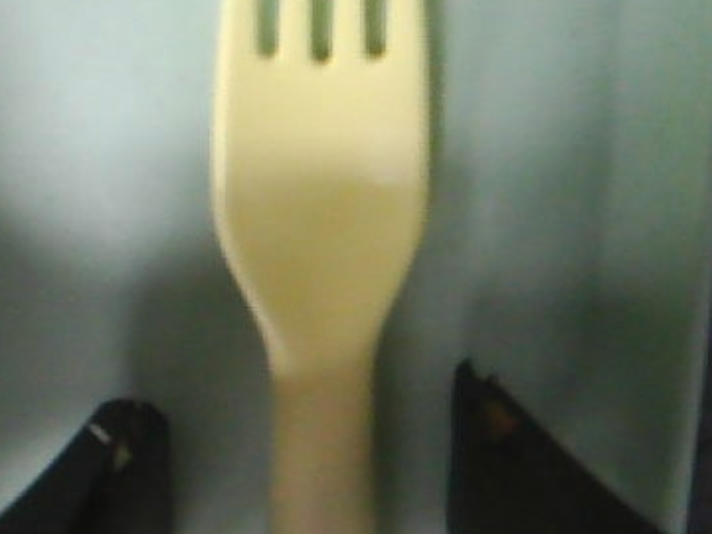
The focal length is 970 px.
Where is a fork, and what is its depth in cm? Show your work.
Position in the image: (319, 135)
Opposite edges: (230, 266), (408, 266)
Apparent span = 408 − 230 = 178 px
Physical span ≈ 2.1 cm
Distance = focal length × physical span ÷ apparent span = 970 × 2.1 ÷ 178 = 11.4 cm
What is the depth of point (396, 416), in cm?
12.6
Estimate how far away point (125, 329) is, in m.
0.126
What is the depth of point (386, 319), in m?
0.123
